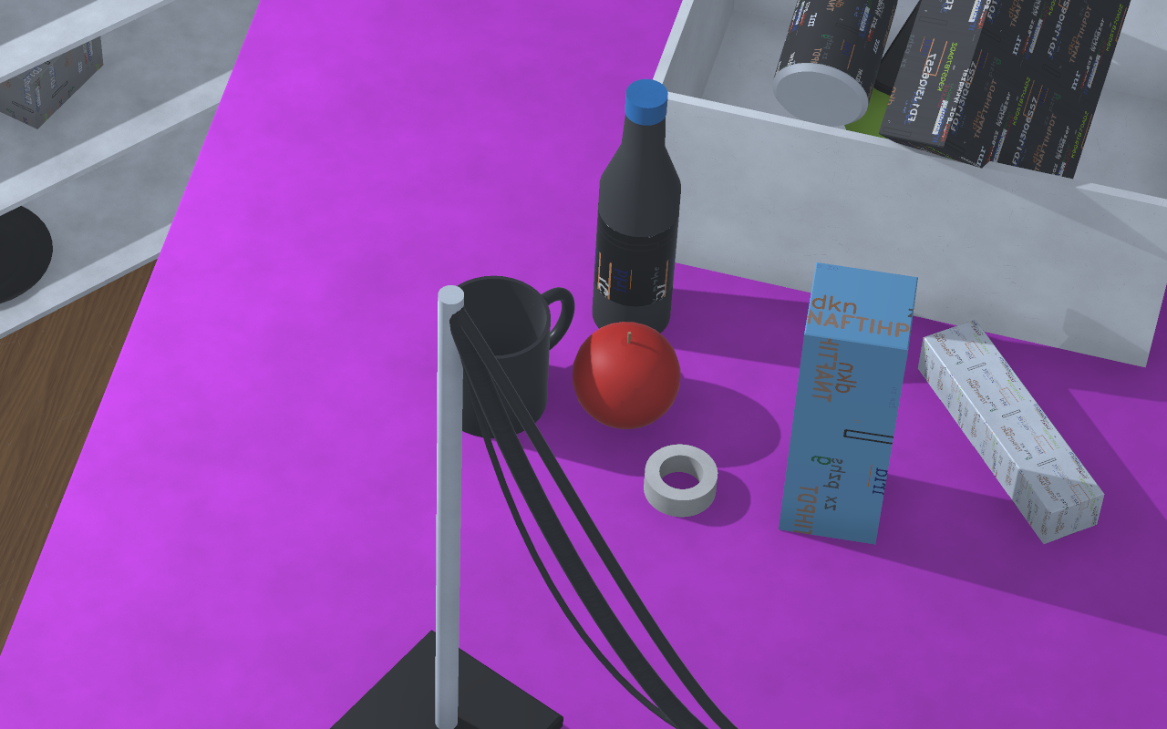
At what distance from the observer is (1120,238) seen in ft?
7.799

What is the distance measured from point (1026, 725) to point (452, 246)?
600 mm

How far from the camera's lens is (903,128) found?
234.8 cm

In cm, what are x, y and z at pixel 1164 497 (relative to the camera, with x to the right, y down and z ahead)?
(42.5, 9.8, 238.3)

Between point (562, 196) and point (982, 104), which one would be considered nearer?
point (982, 104)

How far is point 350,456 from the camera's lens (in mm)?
2380

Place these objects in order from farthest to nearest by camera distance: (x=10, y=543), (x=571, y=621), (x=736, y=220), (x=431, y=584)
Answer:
(x=10, y=543), (x=736, y=220), (x=431, y=584), (x=571, y=621)

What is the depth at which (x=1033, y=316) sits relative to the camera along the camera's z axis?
246.0 centimetres

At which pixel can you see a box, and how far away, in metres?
(1010, 432), 2.371 metres

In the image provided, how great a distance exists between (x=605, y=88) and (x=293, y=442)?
44.8 centimetres

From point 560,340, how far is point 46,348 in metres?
1.249

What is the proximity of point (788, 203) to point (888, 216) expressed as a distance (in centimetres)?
7.6

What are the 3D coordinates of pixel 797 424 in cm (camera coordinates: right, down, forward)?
(14.8, 4.1, 226.0)

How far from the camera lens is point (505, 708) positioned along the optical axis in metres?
2.218

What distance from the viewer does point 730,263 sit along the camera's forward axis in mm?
2506

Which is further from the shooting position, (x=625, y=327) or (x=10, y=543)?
(x=10, y=543)

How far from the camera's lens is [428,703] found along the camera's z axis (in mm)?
2218

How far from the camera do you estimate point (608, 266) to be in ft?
7.922
